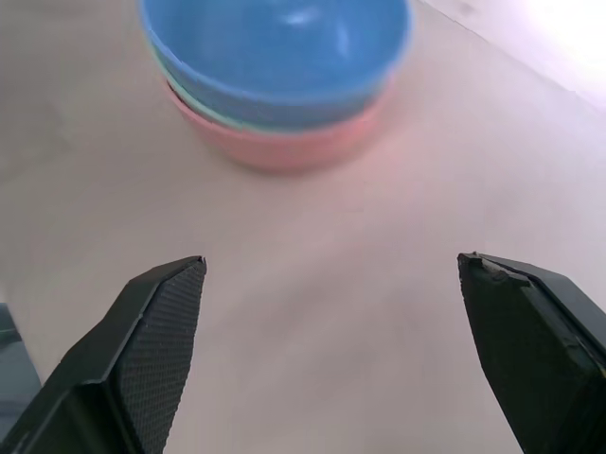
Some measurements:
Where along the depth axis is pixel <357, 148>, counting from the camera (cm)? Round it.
Close to 26 centimetres.
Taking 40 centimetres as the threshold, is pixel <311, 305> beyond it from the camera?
no
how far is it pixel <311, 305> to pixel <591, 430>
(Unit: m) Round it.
Just about 0.15 metres.
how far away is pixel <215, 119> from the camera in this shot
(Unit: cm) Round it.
Pixel <215, 119> sits about 21 centimetres away.
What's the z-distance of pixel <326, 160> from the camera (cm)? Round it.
25 centimetres from the camera.
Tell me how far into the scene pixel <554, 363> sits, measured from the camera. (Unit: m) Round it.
Maybe 0.06 metres.
